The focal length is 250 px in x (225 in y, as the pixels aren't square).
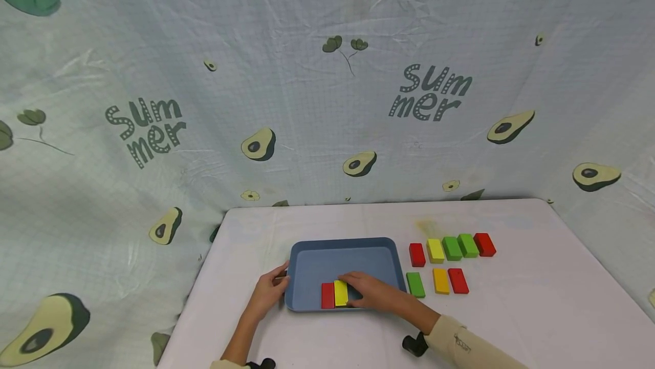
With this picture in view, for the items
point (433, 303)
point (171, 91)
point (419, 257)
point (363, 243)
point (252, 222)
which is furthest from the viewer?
point (252, 222)

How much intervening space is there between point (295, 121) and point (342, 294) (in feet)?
1.489

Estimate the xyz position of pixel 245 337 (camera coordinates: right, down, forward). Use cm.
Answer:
(-15.4, 30.8, 44.6)

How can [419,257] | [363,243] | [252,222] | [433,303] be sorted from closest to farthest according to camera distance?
[433,303] → [419,257] → [363,243] → [252,222]

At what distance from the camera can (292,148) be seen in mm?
624

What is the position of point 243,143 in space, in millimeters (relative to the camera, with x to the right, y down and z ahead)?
(-210, -111, 597)

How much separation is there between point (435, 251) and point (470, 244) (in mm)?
96

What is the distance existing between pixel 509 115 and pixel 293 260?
0.658 m

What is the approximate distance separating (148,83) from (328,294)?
1.976 feet

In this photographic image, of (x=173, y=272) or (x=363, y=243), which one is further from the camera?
(x=363, y=243)

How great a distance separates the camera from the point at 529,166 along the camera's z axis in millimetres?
669

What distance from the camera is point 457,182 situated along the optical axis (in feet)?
2.402

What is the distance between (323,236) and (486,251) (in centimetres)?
41.8

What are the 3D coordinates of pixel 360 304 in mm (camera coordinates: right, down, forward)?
(63, 275, 508)

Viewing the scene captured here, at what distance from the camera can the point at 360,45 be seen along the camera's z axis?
465mm

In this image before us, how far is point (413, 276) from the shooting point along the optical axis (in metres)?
0.588

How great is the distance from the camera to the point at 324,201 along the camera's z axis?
78.8 centimetres

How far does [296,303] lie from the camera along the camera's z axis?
55.9 cm

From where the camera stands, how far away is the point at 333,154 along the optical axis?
655 millimetres

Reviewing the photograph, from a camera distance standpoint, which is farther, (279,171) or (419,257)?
(279,171)

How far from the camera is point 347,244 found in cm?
67.4

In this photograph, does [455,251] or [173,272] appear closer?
[173,272]

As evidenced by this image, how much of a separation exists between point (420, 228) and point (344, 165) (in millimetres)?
290
